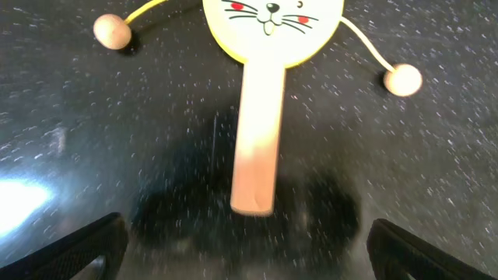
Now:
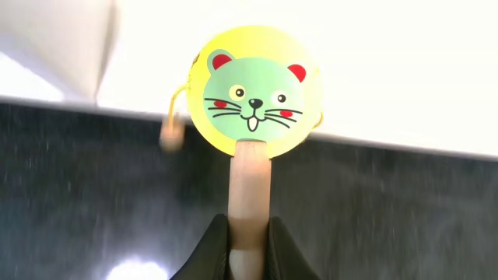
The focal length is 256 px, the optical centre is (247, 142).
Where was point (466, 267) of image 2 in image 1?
out of view
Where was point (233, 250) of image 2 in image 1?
moved
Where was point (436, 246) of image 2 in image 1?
out of view
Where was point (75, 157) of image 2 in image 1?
out of view
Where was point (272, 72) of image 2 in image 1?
out of view
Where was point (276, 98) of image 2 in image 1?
moved
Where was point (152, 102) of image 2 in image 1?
out of view
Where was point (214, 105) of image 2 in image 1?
moved
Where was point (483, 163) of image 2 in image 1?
out of view
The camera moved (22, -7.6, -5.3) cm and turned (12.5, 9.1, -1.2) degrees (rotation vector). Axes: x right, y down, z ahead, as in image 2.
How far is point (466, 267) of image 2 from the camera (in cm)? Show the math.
In image 1: out of view, so can't triangulate
Depth ≈ 25.2 cm
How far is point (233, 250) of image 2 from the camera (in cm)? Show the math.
In image 1: it moved, so can't triangulate
Depth ≈ 8.8 cm
